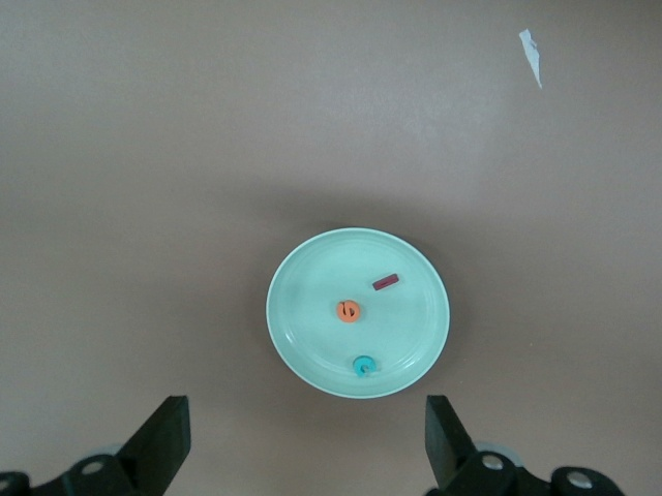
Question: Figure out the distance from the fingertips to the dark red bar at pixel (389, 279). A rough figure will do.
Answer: roughly 28 cm

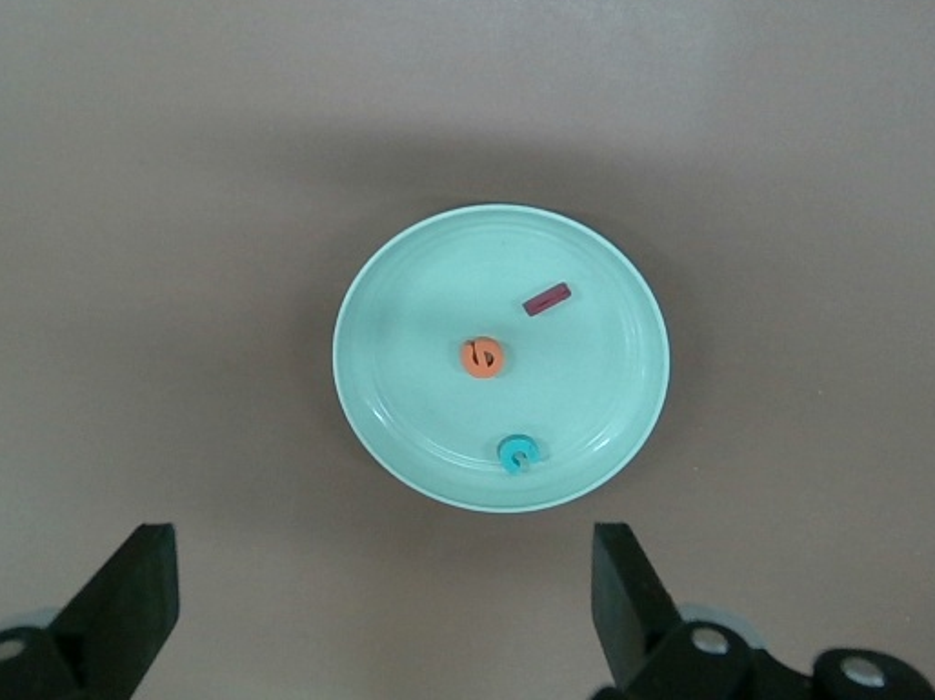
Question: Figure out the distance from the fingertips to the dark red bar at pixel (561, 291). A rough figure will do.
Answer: roughly 27 cm

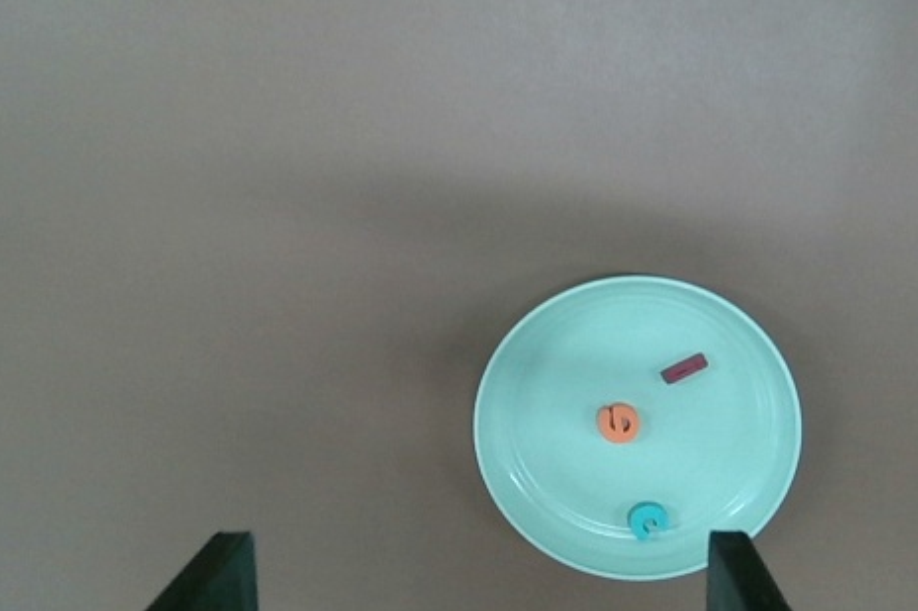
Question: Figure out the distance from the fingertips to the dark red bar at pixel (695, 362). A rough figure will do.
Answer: roughly 33 cm

